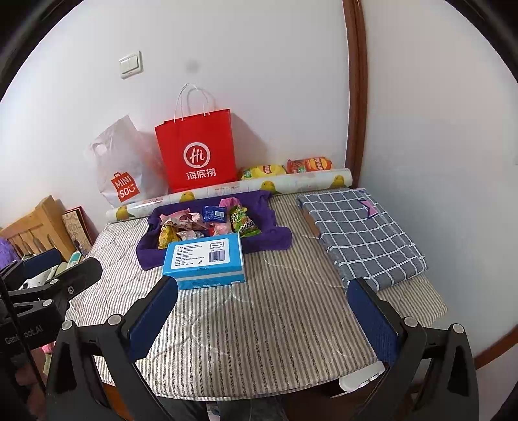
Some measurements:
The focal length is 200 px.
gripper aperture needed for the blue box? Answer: 9.9cm.
